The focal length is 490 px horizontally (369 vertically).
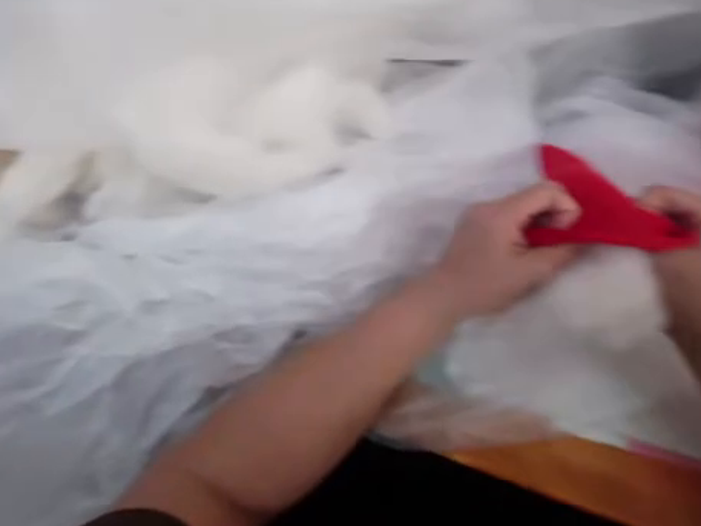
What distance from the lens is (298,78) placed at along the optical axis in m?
0.332

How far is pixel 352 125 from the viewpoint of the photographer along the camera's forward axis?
36.7 cm

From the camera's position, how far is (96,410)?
0.374 meters

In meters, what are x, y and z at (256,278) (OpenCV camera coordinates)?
(-0.067, 0.015, 0.358)

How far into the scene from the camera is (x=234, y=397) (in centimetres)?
39.1

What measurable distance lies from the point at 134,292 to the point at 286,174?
17.0 centimetres

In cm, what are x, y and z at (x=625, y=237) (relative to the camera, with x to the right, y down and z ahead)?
(15.1, -2.4, 31.8)

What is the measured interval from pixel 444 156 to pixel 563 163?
80 millimetres

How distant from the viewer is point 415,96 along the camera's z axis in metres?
0.415

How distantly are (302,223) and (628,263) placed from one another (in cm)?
18.8

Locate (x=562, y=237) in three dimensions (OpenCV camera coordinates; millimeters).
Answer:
(120, -24, 320)

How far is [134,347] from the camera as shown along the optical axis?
1.226 feet

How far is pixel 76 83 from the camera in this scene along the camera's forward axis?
37.8 centimetres

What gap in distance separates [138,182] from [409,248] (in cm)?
23.9

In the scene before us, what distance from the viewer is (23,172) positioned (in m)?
0.386

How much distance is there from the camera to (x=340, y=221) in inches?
13.95

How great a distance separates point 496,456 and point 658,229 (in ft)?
0.671
